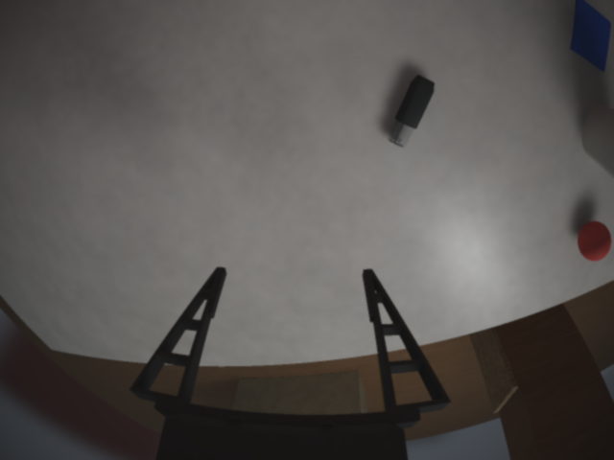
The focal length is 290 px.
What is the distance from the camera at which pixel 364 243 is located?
0.235 metres

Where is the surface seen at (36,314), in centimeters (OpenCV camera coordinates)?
(-56.0, 17.6, 38.5)

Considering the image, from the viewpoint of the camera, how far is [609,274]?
0.249 m

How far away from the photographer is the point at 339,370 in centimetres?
171.7

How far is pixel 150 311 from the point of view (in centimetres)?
31.3

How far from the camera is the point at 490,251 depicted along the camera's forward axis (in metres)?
0.233

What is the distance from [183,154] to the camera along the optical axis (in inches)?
7.71

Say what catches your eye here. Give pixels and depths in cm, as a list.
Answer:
- ball (594, 241): 18.2 cm
- plug (412, 110): 16.0 cm

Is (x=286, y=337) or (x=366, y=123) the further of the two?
(x=286, y=337)

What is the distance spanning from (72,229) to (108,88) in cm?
17.5

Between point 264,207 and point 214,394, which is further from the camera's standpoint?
point 214,394

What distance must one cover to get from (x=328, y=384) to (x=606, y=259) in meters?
1.752

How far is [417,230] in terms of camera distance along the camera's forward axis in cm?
22.4

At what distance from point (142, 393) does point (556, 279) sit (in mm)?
410

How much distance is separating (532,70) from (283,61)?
7.10 inches

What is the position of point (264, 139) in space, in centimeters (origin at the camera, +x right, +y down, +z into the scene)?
(-2.9, -6.2, 18.8)

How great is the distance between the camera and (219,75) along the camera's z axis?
16.2 centimetres

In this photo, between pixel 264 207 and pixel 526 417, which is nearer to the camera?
pixel 264 207
